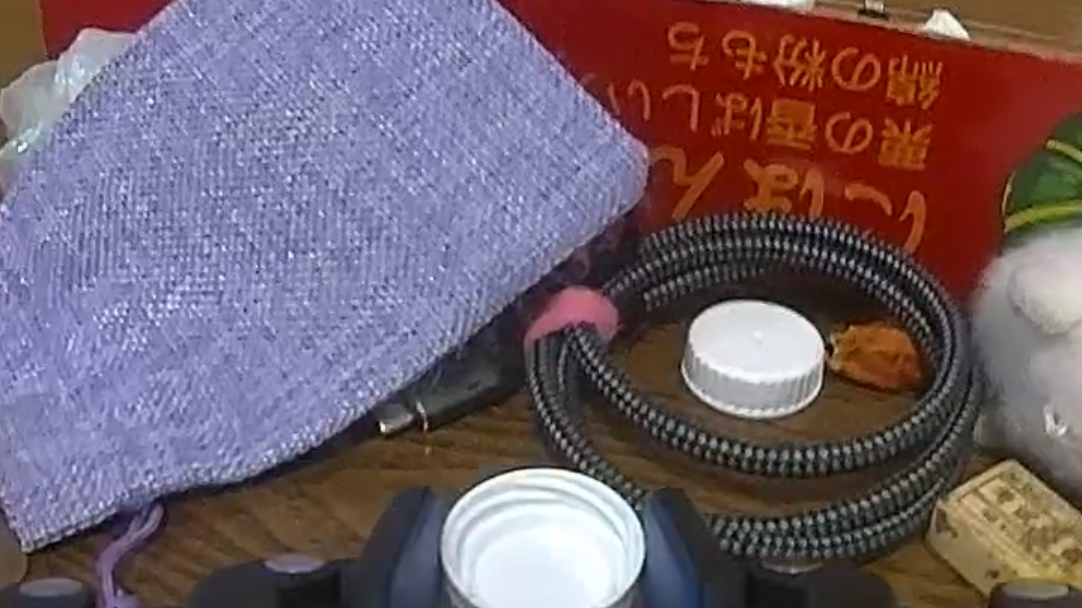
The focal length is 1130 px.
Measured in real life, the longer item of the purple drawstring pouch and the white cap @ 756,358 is the purple drawstring pouch.
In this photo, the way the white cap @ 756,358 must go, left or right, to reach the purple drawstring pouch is left.
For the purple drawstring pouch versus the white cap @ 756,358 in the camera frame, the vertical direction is up.
